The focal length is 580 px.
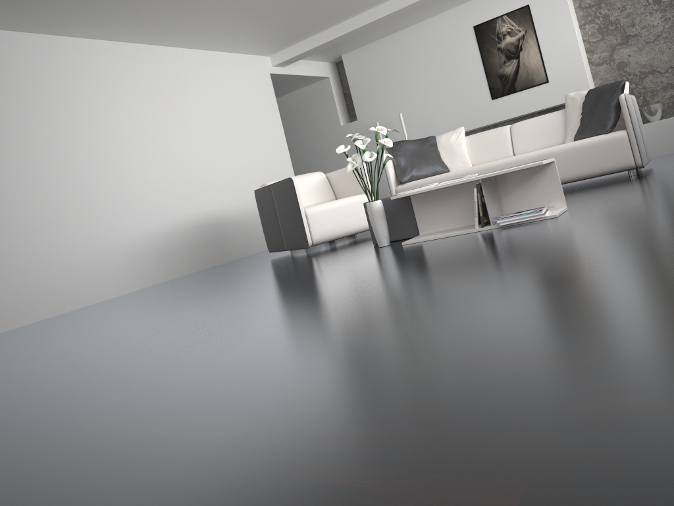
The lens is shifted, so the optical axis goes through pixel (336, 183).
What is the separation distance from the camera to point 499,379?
3.37 feet

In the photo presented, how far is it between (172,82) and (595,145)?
436 cm

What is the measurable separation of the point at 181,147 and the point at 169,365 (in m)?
4.77

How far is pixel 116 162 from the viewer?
5.65 meters

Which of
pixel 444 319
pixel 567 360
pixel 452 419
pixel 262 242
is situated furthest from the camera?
pixel 262 242

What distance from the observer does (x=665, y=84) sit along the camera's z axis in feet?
22.0

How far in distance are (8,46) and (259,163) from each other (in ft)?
10.1

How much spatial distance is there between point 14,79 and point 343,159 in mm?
4953

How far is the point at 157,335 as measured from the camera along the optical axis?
97.3 inches

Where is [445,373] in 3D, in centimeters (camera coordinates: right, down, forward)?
(21, 37, 112)

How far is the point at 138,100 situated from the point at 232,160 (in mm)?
1341

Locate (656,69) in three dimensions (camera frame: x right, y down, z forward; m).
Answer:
(3.71, -1.32, 6.73)

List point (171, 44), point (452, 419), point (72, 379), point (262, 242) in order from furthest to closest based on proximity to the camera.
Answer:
point (262, 242), point (171, 44), point (72, 379), point (452, 419)

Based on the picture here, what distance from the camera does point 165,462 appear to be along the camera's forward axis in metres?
1.02

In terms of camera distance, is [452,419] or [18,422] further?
[18,422]

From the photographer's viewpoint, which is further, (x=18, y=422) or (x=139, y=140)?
(x=139, y=140)

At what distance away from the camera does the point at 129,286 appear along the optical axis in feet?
18.0

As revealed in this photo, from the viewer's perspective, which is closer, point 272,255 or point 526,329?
point 526,329

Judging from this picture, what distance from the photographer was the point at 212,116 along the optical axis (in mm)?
6805

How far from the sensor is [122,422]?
1327 millimetres

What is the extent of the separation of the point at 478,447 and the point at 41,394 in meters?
1.58

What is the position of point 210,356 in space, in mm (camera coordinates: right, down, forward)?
(-390, 536, 1794)

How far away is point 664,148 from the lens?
6535 millimetres
